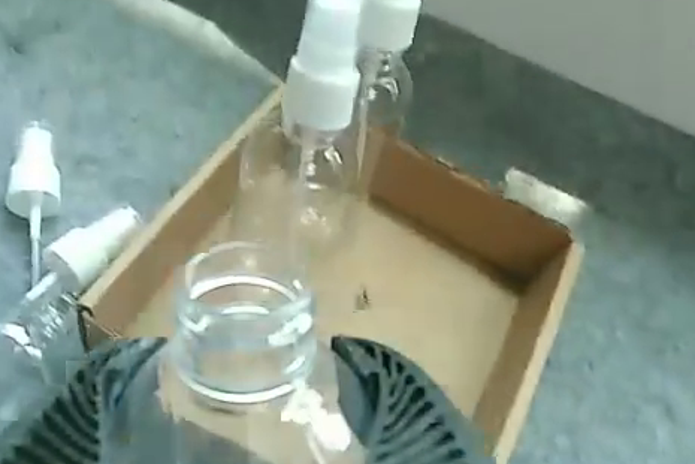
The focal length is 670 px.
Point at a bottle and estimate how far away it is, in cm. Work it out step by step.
Location: (232, 457)
Endpoints: (112, 409), (340, 409)
Apparent span = 340 - 112 = 228 px
True span ≈ 3.5 cm
Distance = focal length × true span / apparent span = 670 × 3.5 / 228 = 10.3 cm
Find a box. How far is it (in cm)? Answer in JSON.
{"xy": [461, 277], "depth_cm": 31.8}
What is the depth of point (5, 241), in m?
0.295
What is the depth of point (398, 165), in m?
0.317
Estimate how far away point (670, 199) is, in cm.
37.3
